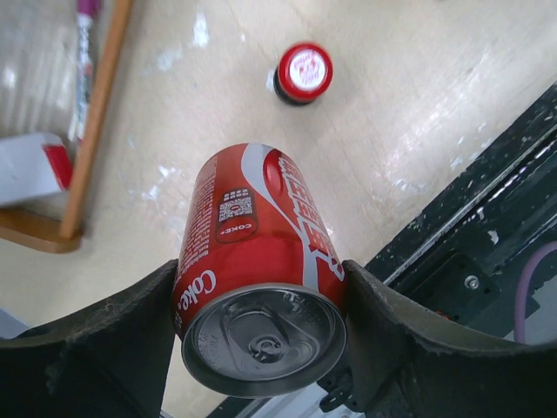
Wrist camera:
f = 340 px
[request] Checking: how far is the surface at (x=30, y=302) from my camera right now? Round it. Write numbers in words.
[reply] Thirty-four centimetres
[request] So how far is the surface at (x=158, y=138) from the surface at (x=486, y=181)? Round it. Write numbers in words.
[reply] Thirty centimetres
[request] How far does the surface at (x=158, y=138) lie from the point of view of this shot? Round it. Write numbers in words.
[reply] Twenty-nine centimetres
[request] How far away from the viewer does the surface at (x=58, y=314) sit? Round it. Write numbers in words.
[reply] Thirty-four centimetres
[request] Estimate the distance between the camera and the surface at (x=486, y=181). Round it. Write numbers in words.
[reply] Thirty-one centimetres
